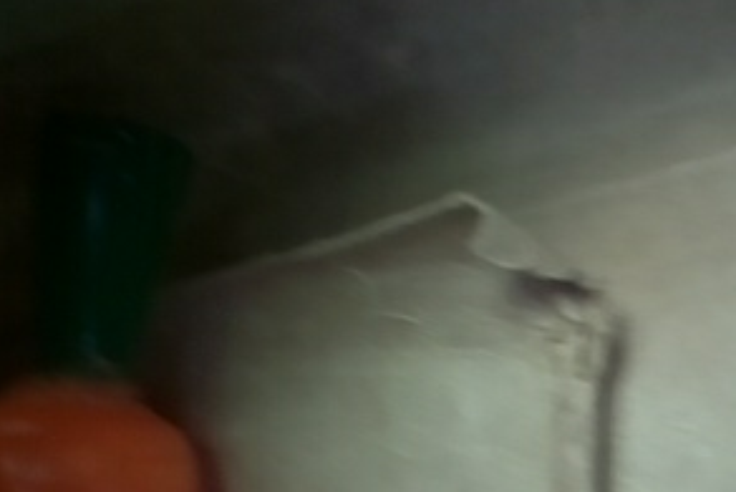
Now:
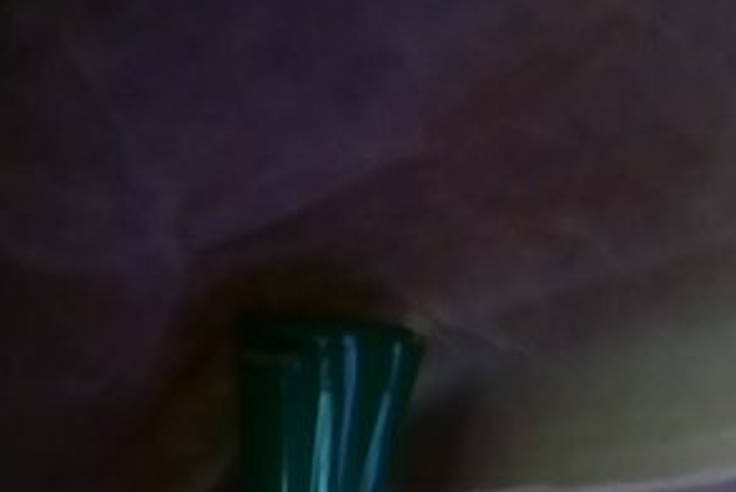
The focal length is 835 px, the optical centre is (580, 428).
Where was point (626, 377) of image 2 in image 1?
[343, 192]
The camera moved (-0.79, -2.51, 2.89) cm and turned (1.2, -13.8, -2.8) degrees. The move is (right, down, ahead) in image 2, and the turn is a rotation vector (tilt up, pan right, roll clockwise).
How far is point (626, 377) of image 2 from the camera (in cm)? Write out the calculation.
Match in image 1: (343, 192)
Lens distortion: small
With the camera's turn undone = (343, 192) rotated by (-1.2, 13.8, 2.8) degrees = (562, 213)
Parallax in y = 213 - 377 = -164 px
Pixels from centre = 213 - 428 = -215 px
Depth = (focal length · move down - pixels from centre · move ahead) / parallax = (835 · (-2.51) - (-215) · 2.89) / (-164) = (-2095.85 - (-621.35)) / (-164) = -1474.5 / (-164) = 9.0 cm
